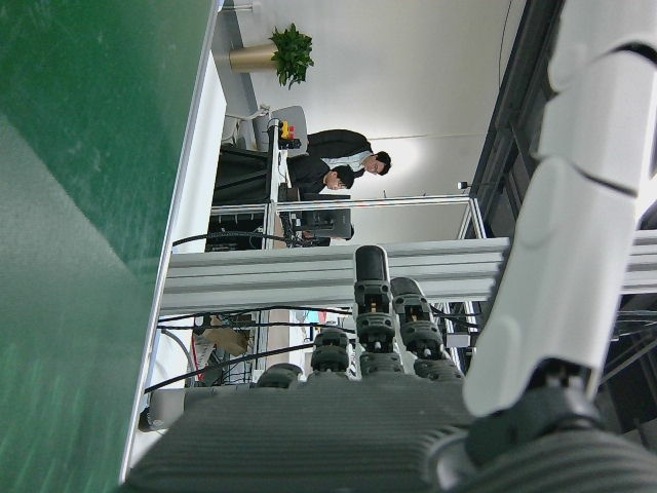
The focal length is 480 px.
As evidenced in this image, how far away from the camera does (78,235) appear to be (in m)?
0.225

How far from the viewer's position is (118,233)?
0.893ft

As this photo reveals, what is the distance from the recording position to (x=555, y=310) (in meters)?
0.066

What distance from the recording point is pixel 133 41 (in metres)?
0.297

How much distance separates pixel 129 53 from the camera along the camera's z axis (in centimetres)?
29.0

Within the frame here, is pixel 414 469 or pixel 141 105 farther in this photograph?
pixel 141 105

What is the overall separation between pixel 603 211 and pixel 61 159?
21.5 cm

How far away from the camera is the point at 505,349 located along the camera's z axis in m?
0.070

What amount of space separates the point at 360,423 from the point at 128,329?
9.37 inches

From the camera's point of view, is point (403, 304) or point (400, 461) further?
point (403, 304)

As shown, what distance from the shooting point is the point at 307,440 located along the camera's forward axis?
0.078 metres

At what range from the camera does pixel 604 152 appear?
0.066 m

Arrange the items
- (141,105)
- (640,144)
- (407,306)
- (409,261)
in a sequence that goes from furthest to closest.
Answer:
(409,261)
(141,105)
(407,306)
(640,144)

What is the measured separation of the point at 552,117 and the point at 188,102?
407 millimetres

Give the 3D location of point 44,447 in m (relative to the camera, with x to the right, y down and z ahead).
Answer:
(-0.118, 0.081, 0.195)

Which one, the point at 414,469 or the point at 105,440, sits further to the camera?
the point at 105,440

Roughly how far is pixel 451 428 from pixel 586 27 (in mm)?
67

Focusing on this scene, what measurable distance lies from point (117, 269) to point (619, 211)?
0.260 meters

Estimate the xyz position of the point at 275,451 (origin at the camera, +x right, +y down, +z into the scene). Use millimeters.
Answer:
(-9, 32, 76)

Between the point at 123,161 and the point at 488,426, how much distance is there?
0.266 m

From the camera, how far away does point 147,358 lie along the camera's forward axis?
0.316 meters

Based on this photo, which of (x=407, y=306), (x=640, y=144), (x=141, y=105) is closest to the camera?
(x=640, y=144)

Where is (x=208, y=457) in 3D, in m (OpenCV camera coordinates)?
(-0.019, 0.033, 0.075)
